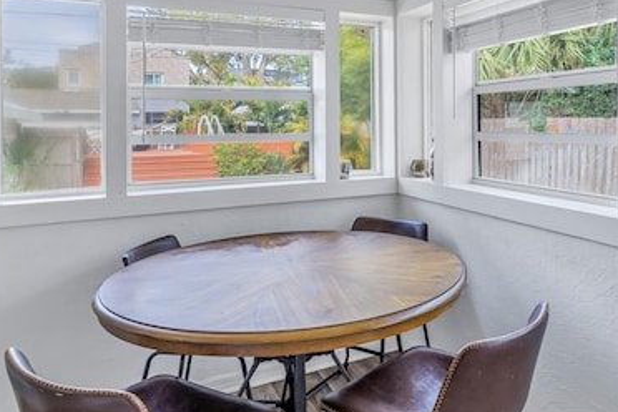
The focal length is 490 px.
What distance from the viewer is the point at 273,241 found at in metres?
2.42

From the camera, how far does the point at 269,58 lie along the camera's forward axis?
9.28 ft

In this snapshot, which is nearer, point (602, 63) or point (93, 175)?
point (602, 63)

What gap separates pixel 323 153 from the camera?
9.51 ft

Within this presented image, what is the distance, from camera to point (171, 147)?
271cm

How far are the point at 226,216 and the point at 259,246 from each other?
46 centimetres

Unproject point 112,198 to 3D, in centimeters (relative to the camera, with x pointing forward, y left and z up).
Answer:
(250, 91, 5)

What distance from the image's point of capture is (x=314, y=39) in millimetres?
2777

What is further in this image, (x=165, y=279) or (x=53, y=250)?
(x=53, y=250)

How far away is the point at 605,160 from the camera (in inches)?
70.2

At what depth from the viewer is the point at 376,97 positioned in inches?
121

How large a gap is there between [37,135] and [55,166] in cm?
17

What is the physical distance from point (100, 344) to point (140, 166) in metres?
0.87

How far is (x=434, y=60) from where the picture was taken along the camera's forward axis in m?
2.60

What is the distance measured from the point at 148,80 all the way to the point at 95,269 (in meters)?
0.96

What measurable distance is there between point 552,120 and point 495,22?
1.88 feet

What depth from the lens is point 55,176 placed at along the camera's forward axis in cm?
256

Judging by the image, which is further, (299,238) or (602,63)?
(299,238)

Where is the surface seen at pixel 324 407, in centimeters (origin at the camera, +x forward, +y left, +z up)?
(161, -6, -62)

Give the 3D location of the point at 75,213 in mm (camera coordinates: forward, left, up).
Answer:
(2454, 1052, -20)

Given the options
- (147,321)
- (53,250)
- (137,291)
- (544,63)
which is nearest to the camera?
(147,321)

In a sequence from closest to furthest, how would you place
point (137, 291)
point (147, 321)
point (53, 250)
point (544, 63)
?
1. point (147, 321)
2. point (137, 291)
3. point (544, 63)
4. point (53, 250)

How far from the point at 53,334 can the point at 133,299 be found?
1054 mm
